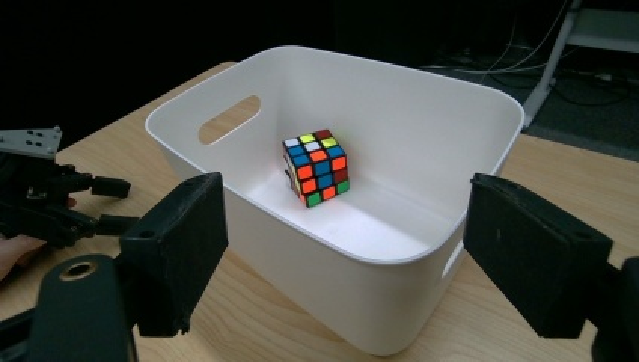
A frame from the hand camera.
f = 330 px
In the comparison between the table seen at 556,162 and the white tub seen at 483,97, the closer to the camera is the white tub.
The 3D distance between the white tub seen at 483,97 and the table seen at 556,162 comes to 20.8 centimetres.
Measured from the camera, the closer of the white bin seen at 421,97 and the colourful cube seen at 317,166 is the white bin.
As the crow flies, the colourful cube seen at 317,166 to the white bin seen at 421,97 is 12.1 centimetres.
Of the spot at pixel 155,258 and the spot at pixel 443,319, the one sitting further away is the spot at pixel 443,319.
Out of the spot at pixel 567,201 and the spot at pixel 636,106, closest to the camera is the spot at pixel 567,201.
